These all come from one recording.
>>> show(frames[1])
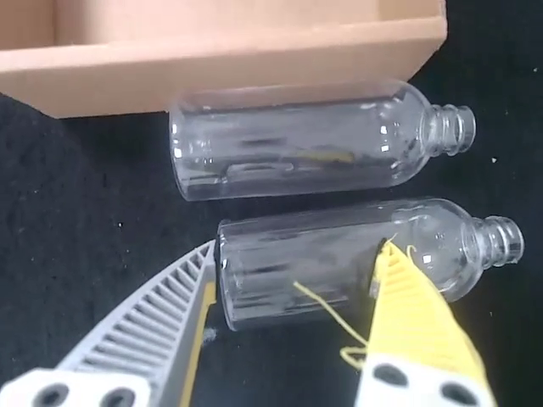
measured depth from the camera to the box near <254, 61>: 12.4 cm
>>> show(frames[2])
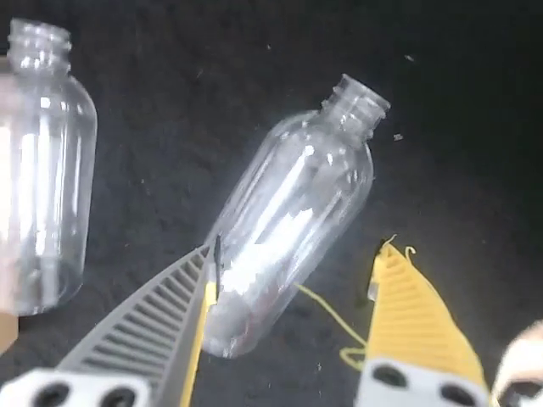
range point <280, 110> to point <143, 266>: 10.8 cm
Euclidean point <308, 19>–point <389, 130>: 5.4 cm
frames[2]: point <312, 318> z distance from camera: 19.5 cm
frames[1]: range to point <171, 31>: 17.2 cm
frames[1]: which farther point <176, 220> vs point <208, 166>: Point <176, 220>
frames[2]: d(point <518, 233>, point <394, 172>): 5.7 cm
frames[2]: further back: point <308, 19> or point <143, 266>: Point <143, 266>
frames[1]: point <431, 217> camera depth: 14.0 cm
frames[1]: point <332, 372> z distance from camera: 16.0 cm
